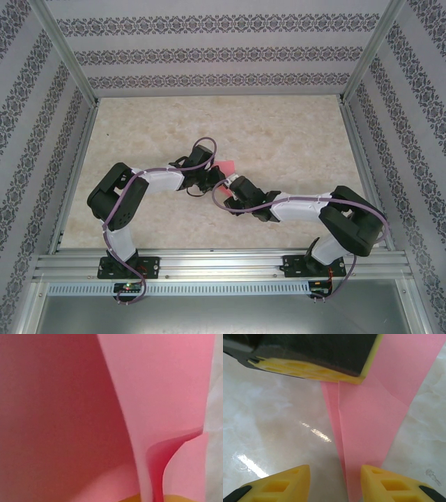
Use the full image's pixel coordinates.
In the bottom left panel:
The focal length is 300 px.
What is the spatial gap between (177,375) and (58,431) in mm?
50

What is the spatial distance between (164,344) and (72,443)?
46 mm

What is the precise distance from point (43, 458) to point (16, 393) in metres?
0.021

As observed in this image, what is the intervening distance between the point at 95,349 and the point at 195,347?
45mm

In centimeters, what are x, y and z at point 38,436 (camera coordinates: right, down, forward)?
(-2.0, 0.5, 8.9)

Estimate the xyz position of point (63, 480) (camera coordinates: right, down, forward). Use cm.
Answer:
(-1.4, 1.9, 9.9)

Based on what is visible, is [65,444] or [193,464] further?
[193,464]

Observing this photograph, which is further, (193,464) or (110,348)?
(193,464)

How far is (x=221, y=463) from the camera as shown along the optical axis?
152 mm

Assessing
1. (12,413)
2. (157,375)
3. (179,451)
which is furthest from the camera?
(179,451)

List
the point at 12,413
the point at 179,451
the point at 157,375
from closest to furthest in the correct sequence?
the point at 12,413
the point at 157,375
the point at 179,451

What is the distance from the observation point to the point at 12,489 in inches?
3.59

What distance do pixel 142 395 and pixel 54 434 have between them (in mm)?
34

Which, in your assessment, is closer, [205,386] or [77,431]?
[77,431]

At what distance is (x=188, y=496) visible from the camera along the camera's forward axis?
0.142 metres

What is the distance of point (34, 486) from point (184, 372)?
6.7 cm

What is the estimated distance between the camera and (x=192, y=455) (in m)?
0.135

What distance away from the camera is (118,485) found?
0.113m

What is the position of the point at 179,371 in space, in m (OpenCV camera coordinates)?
(0.026, -0.018, 0.114)

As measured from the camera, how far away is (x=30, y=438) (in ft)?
0.291

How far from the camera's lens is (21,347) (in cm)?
7.9

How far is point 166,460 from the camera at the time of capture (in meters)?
0.125

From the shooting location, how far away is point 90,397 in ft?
0.309
